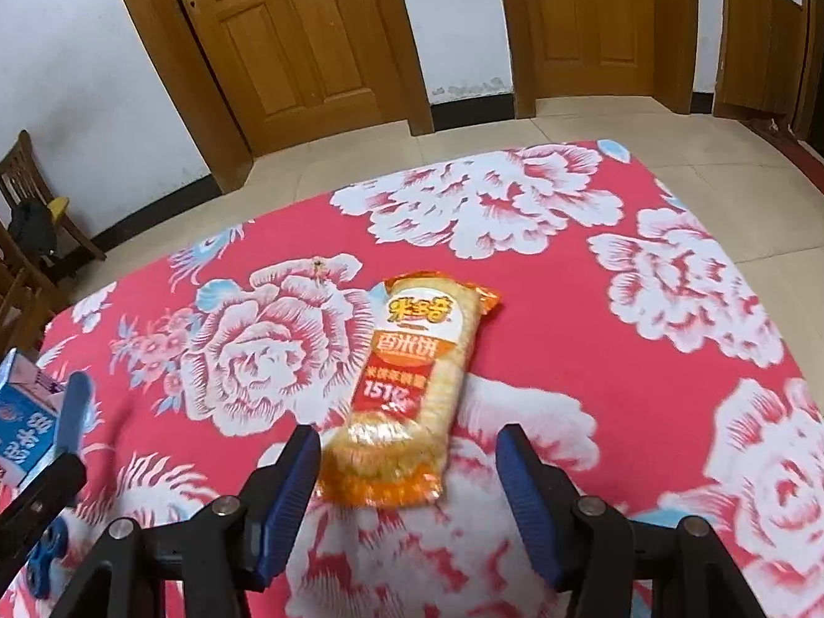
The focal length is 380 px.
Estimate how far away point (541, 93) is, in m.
1.45
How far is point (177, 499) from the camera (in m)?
0.14
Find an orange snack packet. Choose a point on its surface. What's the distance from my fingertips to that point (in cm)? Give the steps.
Where the fingertips would meet: at (409, 440), depth ≈ 12.9 cm
Orange snack packet: at (416, 387), depth ≈ 12.9 cm
Forward = object depth − fingertip depth = 12.9 − 12.9 = 0.0 cm
Right of the fingertips ≈ 0.3 cm
Down from the fingertips ≈ -1.9 cm
Straight-line distance = √(forward² + right² + down²) = √(0.0² + 0.3² + (-1.9)²) = 1.9 cm
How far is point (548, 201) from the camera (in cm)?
20.4
